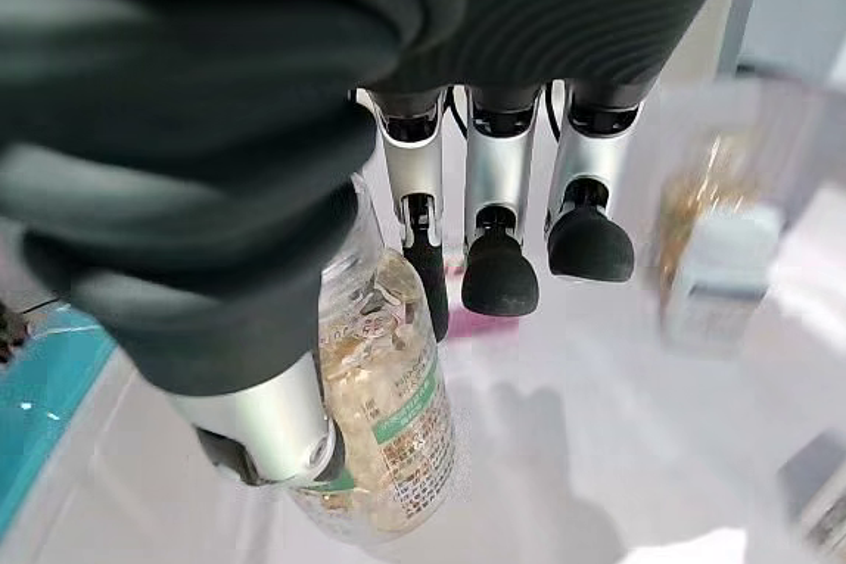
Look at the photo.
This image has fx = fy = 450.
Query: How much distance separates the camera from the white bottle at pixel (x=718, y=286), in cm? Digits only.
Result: 23
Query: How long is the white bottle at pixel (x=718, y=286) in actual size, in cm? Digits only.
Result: 8
